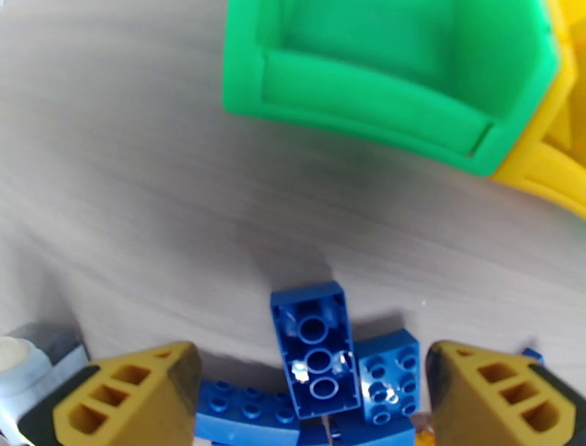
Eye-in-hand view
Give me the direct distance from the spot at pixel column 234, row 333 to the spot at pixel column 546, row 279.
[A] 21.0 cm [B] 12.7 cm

[A]

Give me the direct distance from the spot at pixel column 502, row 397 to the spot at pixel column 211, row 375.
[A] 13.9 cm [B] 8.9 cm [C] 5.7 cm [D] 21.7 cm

[A]

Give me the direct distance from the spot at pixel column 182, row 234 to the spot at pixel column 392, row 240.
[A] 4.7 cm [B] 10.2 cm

[B]

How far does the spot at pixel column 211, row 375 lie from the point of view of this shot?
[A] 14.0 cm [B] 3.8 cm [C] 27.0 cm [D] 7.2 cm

[A]

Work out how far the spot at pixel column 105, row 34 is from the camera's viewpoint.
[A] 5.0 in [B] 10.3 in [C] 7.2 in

[A]

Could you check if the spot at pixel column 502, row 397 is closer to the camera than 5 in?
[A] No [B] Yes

[B]

